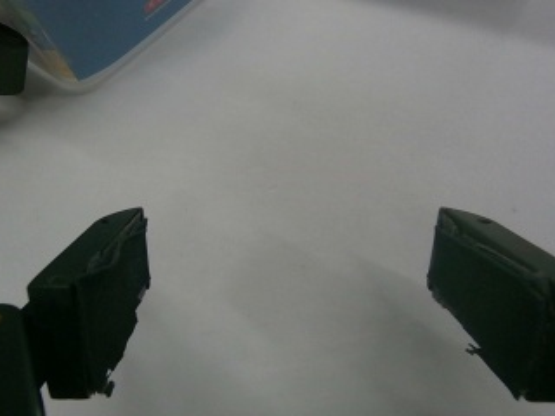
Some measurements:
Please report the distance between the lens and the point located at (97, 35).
6.2 inches.

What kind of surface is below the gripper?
A plain, whitish-grey surface

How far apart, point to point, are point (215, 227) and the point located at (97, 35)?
3.9 inches.

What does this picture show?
It shows a gripper's two dark fingers held open above a nearly bare pale surface, with part of a blue item in the upper left corner.

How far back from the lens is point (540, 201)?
5.4 inches.

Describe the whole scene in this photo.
Two dark gripper fingers reach in from the left and right edges over a mostly empty, pale surface. In the top left corner, part of a blue item with a clear or whitish rim is visible, with a small dark object at the left edge beside it. Soft shadows fall across the surface.

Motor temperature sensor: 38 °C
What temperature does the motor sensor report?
38 °C

